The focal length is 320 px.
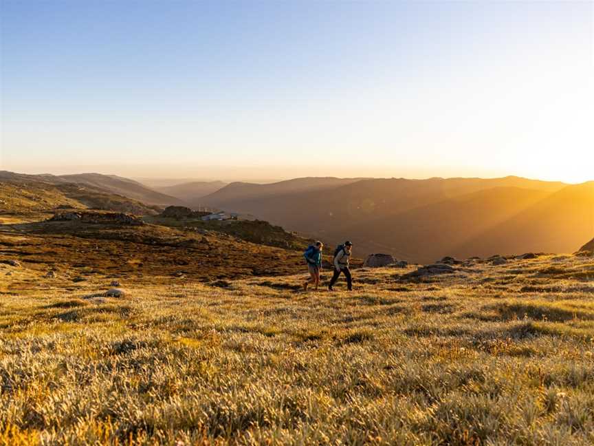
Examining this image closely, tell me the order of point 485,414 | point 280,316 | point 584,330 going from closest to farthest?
point 485,414, point 584,330, point 280,316

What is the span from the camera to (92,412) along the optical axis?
329 centimetres

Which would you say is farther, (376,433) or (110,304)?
(110,304)

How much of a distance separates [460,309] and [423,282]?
1532cm

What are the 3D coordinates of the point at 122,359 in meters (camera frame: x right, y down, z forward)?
(-2.87, 2.24, 5.26)

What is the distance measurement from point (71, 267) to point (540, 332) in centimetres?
6081

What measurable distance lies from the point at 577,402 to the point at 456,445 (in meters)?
1.59

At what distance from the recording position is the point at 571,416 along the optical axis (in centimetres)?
310

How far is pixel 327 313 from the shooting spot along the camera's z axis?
11836mm

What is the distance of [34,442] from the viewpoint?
101 inches

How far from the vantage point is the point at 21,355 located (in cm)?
536

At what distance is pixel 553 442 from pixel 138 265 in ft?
216

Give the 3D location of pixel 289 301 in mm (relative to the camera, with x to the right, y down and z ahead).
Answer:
(-408, 4065, 16547)

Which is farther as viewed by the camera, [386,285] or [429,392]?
[386,285]

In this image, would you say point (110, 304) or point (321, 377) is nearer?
point (321, 377)

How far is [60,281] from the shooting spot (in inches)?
1406

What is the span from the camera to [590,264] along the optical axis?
24.7m

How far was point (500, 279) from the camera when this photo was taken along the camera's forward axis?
23.0 m

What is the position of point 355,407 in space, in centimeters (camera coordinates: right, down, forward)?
(61, 192, 334)

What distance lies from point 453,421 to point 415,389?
0.93 meters

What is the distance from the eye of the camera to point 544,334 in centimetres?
722

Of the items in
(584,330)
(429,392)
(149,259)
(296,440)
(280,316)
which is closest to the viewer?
(296,440)

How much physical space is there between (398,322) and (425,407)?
20.7 feet
